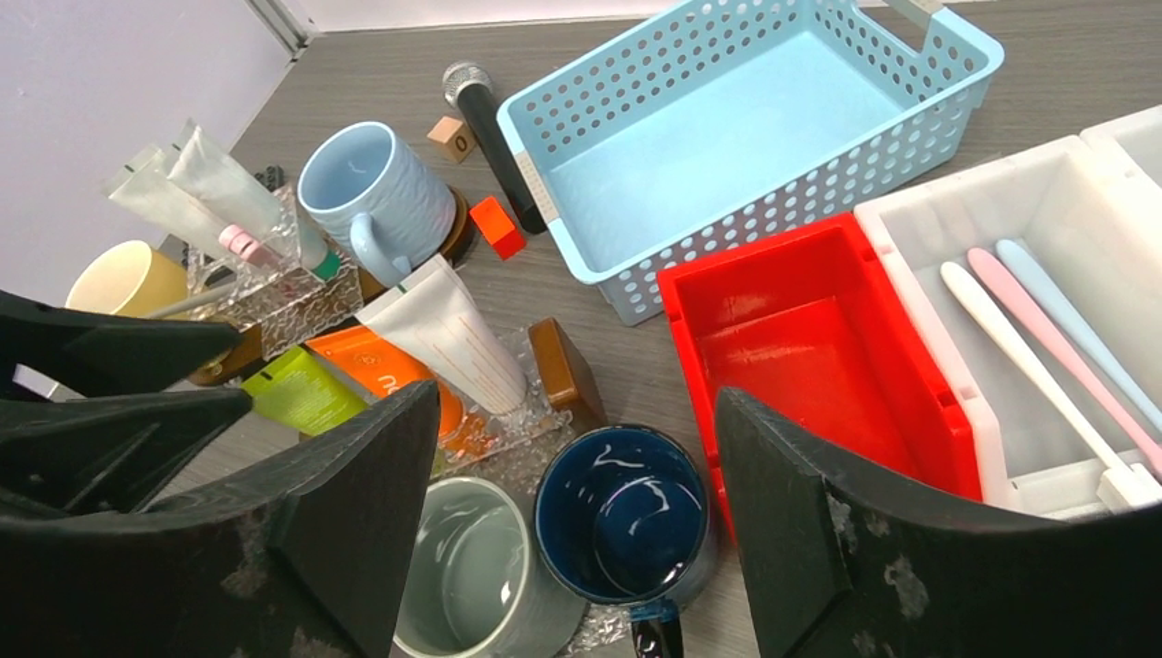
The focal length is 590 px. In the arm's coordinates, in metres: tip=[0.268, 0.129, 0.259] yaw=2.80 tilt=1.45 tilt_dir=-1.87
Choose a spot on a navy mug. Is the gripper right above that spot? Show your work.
Navy mug: pixel (624, 528)
Going straight down, the gripper lands at: (711, 570)
Gap right in the image: about -0.046 m
Gap up in the image: about 0.022 m
Image right, in the arm's axes = (cos(yaw), sin(yaw)) = (cos(2.80), sin(2.80)) = (-0.942, 0.335)
Image up, in the arm's axes = (-sin(yaw), cos(yaw)) = (-0.335, -0.942)
Move = gap right * image right + gap up * image up = -0.046 * (-0.942, 0.335) + 0.022 * (-0.335, -0.942) = (0.036, -0.036) m
Goal = tip + move = (0.268, 0.129) + (0.036, -0.036) = (0.304, 0.093) m
Distance to move = sqrt(0.036^2 + (-0.036)^2) = 0.051 m
Lined up (within 0.02 m)? 0.051 >= 0.02, so no
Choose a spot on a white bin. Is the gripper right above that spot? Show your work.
White bin: pixel (946, 206)
Going straight down, the gripper lands at: (711, 570)
Gap right in the image: about 0.165 m
Gap up in the image: about 0.178 m
Image right, in the arm's axes = (cos(yaw), sin(yaw)) = (cos(2.80), sin(2.80)) = (-0.942, 0.335)
Image up, in the arm's axes = (-sin(yaw), cos(yaw)) = (-0.335, -0.942)
Move = gap right * image right + gap up * image up = 0.165 * (-0.942, 0.335) + 0.178 * (-0.335, -0.942) = (-0.215, -0.112) m
Goal = tip + move = (0.268, 0.129) + (-0.215, -0.112) = (0.053, 0.017) m
Distance to move = sqrt((-0.215)^2 + (-0.112)^2) = 0.242 m
Lined up (within 0.02 m)? 0.242 >= 0.02, so no
